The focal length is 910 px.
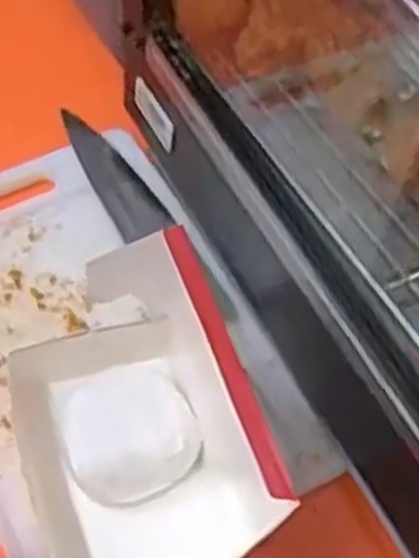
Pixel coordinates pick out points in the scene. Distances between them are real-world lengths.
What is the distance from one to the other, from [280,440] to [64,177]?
0.298 metres

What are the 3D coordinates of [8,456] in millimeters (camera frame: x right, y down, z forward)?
(-141, 125, 624)

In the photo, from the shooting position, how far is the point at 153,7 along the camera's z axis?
2.229 feet

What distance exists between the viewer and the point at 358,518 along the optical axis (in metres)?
0.633

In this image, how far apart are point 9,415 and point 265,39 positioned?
0.315 meters

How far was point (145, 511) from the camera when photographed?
0.607m

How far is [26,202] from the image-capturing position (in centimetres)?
73.8

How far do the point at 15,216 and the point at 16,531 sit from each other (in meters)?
0.257

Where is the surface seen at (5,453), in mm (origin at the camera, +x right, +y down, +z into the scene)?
(-143, 123, 622)

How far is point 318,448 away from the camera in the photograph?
648 millimetres

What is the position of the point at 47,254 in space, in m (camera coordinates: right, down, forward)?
(-0.130, -0.019, 0.718)

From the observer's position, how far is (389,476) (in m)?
0.674

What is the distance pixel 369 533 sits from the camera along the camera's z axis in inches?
24.77

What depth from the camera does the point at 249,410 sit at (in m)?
0.498

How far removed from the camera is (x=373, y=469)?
0.678m
